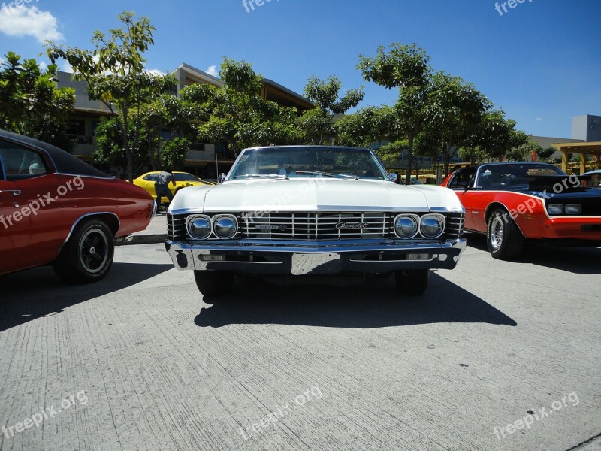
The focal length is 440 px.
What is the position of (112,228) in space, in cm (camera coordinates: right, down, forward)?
(-220, 3, 510)

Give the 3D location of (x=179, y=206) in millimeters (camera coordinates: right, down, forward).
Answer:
(-951, -150, 3416)

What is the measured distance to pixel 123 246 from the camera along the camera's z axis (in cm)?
778

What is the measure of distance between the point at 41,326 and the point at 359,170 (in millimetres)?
3182

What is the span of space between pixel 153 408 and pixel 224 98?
2055cm

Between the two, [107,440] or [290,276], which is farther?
[290,276]

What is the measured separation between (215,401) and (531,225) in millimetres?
4995

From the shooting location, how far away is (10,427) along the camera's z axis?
193 centimetres

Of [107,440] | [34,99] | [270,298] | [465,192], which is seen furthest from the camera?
[34,99]

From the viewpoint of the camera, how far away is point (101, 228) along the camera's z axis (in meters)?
4.82

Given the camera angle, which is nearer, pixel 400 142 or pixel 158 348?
pixel 158 348

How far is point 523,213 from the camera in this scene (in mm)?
5770

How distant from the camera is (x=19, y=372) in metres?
2.50

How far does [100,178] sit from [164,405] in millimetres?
3497

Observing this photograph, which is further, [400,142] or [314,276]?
[400,142]

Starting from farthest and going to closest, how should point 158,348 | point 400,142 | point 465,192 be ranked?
point 400,142 → point 465,192 → point 158,348

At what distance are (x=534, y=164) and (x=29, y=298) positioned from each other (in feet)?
24.2

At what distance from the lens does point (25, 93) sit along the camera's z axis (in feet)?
35.2

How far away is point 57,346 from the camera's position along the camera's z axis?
2.90m

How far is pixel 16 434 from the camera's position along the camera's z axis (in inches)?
74.5

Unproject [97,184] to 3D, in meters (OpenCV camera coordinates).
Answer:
(-2.23, -0.45, 4.77)

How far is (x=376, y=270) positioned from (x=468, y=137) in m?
25.7

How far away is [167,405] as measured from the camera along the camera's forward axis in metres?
2.12
